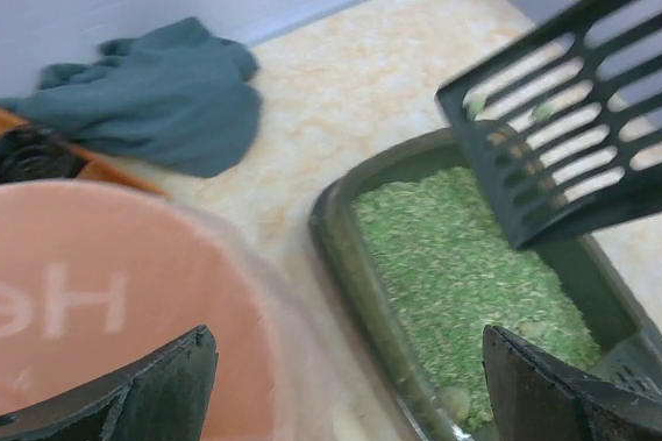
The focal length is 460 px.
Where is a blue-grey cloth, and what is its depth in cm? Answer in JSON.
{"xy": [166, 99], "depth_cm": 47.4}
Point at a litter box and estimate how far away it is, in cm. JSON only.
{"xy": [636, 361], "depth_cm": 40.9}
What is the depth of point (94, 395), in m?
0.09
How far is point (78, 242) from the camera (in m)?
0.25
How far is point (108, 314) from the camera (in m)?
0.29
